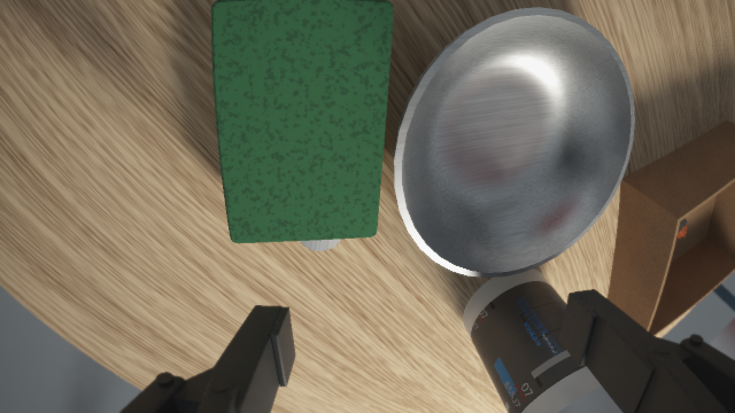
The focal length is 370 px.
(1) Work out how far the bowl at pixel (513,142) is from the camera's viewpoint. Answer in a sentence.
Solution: From the lens, the bowl at pixel (513,142) is about 17.6 cm away.
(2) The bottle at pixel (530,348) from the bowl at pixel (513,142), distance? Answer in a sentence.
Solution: Going straight from the bottle at pixel (530,348) to the bowl at pixel (513,142) covers 10.9 cm.
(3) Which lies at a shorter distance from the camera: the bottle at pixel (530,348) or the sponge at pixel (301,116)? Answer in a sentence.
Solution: Of the bottle at pixel (530,348) and the sponge at pixel (301,116), the camera is closer to the sponge.
